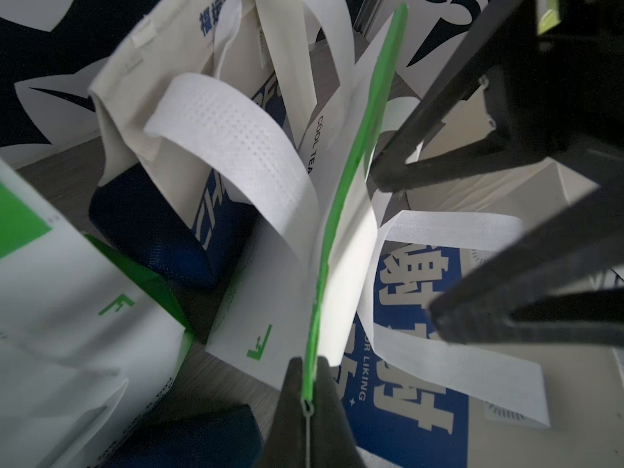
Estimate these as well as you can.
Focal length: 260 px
Give me the range from the camera to pixel (x=392, y=386). Use m. Round it. -> around 0.22 m
What's the length of the vector from pixel (x=348, y=210) to pixel (x=543, y=154)? Use m. Round it. -> around 0.09 m
in the picture how much farther away pixel (x=218, y=426) is than pixel (x=543, y=154)
Use m. Round it. -> around 0.12 m
what depth is pixel (x=501, y=440) at
Use m. Round it. -> around 0.16 m
How much farther off is pixel (x=2, y=20) than pixel (x=397, y=167)? Use m. Round it. -> around 0.10 m
How far away from the viewer does pixel (x=348, y=210) sit? Use m. Round it. -> around 0.12 m
